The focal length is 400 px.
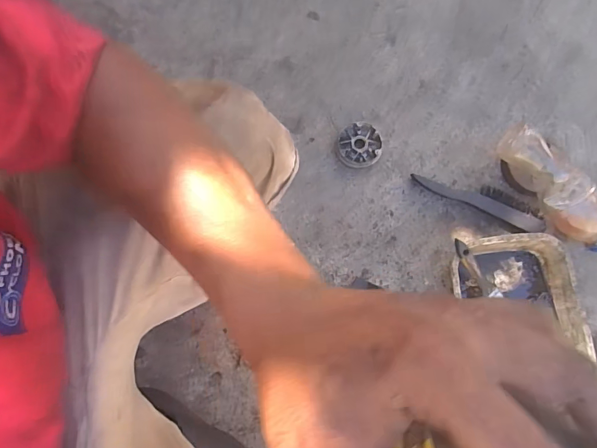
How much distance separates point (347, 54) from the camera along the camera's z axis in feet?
2.61

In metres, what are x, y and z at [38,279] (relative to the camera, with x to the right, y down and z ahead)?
(-0.182, 0.039, 0.275)

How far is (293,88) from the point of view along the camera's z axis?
0.78 metres

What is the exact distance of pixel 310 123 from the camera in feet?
2.52

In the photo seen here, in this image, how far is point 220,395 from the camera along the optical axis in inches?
26.42

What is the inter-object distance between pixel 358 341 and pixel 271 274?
0.06 metres

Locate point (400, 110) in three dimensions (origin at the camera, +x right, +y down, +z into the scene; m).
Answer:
(0.197, -0.220, 0.770)

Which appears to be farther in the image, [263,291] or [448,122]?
[448,122]

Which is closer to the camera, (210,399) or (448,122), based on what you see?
(210,399)

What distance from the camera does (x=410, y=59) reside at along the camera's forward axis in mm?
798

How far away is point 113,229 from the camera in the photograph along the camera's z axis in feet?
1.04

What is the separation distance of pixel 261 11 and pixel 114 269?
26.63 inches

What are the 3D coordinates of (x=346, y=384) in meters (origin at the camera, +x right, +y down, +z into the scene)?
(0.015, 0.052, 0.128)

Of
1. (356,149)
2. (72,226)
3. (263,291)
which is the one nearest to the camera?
(263,291)

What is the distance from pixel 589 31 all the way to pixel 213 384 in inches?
38.99

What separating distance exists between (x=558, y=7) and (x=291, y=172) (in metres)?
0.76

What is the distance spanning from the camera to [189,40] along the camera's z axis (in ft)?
2.64

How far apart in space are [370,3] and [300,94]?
0.799ft

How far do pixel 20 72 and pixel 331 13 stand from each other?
29.03 inches

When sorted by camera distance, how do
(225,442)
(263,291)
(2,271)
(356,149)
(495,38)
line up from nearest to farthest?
(263,291) < (2,271) < (225,442) < (356,149) < (495,38)

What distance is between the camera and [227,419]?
2.169 feet

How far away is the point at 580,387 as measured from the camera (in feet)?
0.44

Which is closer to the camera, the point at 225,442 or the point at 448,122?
the point at 225,442
